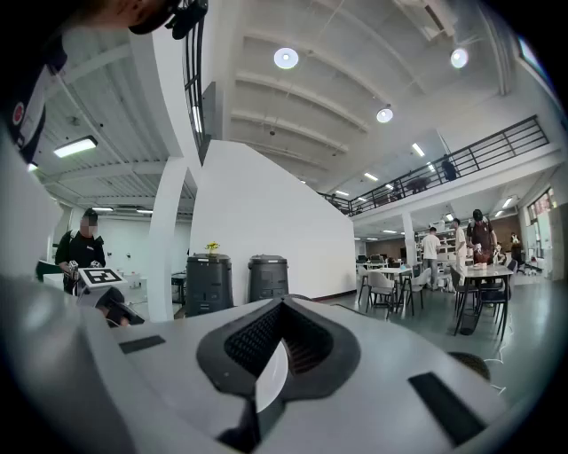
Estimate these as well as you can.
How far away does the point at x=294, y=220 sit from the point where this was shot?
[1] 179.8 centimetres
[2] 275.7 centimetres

2

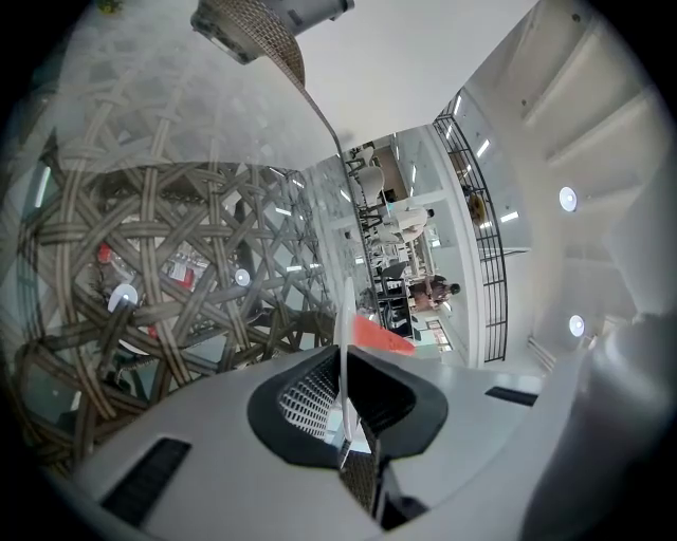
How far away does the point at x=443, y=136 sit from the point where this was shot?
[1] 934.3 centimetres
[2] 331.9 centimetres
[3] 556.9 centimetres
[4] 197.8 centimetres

2

